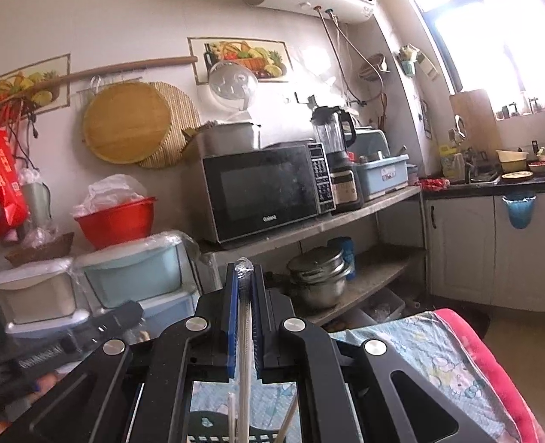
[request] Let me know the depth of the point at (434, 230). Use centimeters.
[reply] About 126.6 cm from the camera.
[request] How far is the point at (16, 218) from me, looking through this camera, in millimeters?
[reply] The point at (16, 218) sits about 602 mm away.
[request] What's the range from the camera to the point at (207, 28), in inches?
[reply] Estimated at 42.4 in.
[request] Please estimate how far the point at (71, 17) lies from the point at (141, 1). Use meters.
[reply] My estimate is 0.390 m.
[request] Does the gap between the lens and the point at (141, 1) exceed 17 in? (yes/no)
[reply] Yes.
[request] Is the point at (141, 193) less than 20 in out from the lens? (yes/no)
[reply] No.
